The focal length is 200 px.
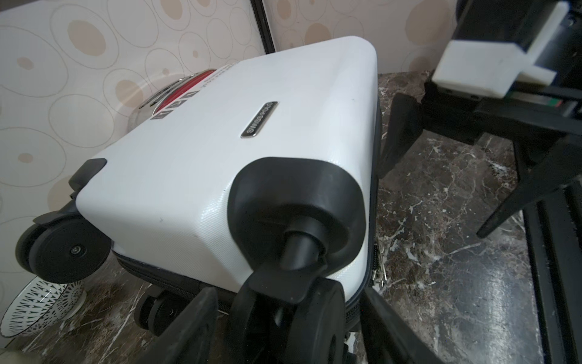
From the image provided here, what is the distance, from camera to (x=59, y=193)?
1.404 ft

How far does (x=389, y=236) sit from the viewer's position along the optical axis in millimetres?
311

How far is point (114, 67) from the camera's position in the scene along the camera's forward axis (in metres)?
0.467

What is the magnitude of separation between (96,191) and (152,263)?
0.074 m

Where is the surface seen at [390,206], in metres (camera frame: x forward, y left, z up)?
(0.342, -0.171, -0.039)

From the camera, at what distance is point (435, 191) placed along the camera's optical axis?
338 mm

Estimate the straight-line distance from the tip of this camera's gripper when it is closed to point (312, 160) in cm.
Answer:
6.4

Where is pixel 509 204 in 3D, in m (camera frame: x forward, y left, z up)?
(0.148, -0.160, -0.016)

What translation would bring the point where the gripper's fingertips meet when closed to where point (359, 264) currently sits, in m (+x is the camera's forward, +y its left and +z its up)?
(0.041, -0.047, -0.002)

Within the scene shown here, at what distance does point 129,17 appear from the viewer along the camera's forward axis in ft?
1.549

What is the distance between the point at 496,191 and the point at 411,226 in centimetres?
13.9

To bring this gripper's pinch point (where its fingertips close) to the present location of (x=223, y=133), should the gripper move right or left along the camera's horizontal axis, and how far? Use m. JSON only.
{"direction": "left", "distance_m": 0.056}

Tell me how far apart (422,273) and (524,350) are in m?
0.099

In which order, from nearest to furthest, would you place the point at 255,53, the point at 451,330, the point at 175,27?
the point at 451,330
the point at 175,27
the point at 255,53

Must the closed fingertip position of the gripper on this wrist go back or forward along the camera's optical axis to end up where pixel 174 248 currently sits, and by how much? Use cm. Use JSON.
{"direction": "forward", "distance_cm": 4.8}

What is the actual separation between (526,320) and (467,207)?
0.137 metres

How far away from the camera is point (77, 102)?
0.426 m

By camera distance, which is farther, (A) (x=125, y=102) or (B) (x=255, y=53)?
(B) (x=255, y=53)

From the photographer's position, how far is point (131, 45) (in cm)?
48.5

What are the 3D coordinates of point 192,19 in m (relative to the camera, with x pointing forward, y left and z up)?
(0.588, 0.279, 0.436)

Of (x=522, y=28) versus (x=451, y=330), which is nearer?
(x=522, y=28)

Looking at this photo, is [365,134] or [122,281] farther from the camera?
[122,281]

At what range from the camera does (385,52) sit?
67.0 centimetres

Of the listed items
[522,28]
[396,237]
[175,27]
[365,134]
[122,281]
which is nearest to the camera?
[522,28]

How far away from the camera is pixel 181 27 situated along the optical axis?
56.8cm

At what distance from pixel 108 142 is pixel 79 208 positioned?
16.15 inches

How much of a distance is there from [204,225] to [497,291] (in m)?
0.329
